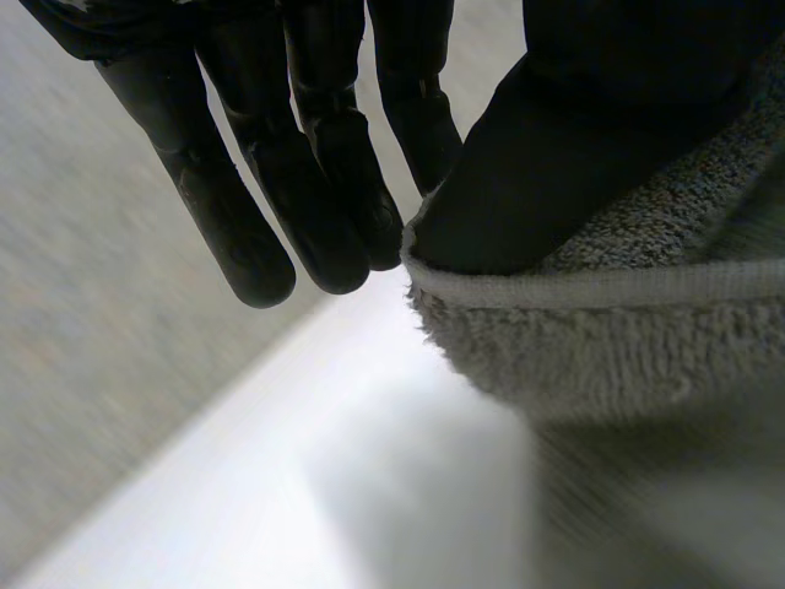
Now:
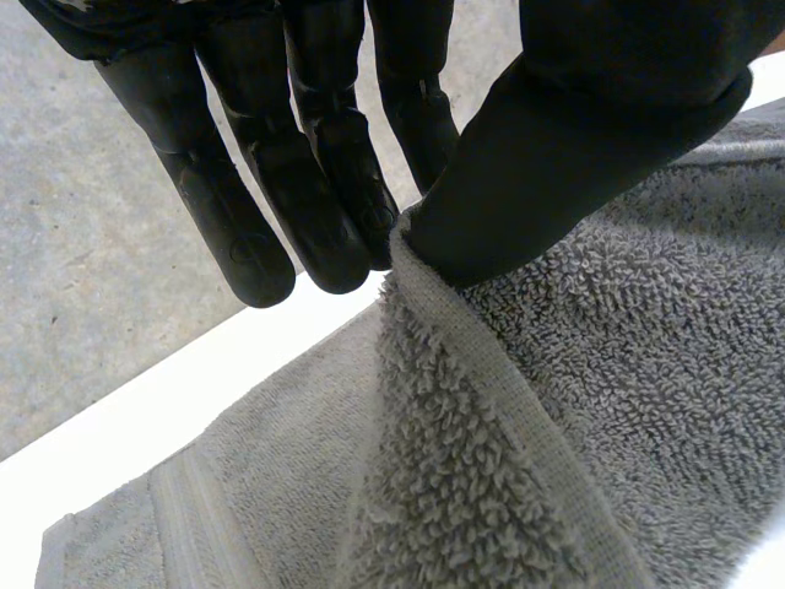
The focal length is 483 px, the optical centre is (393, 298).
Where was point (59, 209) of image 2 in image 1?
[148, 206]
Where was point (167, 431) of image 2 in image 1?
[301, 418]
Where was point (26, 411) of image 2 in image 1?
[153, 420]
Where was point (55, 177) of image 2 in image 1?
[139, 173]
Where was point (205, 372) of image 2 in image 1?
[324, 353]
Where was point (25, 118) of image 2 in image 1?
[101, 117]
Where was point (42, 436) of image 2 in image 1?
[173, 443]
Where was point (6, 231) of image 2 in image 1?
[104, 237]
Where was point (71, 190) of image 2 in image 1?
[157, 185]
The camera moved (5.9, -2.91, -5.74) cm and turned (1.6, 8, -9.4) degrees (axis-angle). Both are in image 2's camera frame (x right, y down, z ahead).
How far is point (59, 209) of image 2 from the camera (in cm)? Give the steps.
Match in image 1: (148, 206)
Lens distortion: small
With the camera's turn undone = (148, 206) rotated by (-1.6, -8, 9.4) degrees = (78, 165)
Shift in y = 165 − 209 = -44 px
Pixels from centre = 165 − 298 = -133 px
Depth = (focal length × move down − pixels from centre × move ahead) / shift = (483 × (-2.91) − (-133) × (-5.74)) / (-44) = (-1405.53 − 763.42) / (-44) = -2168.95 / (-44) = 49.3 cm
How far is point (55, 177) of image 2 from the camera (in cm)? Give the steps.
Match in image 1: (139, 173)
Lens distortion: small
With the camera's turn undone = (139, 173) rotated by (-1.6, -8, 9.4) degrees = (74, 129)
Shift in y = 129 − 177 = -48 px
Pixels from centre = 129 − 298 = -169 px
Depth = (focal length × move down − pixels from centre × move ahead) / shift = (483 × (-2.91) − (-169) × (-5.74)) / (-48) = (-1405.53 − 970.06) / (-48) = -2375.59 / (-48) = 49.5 cm
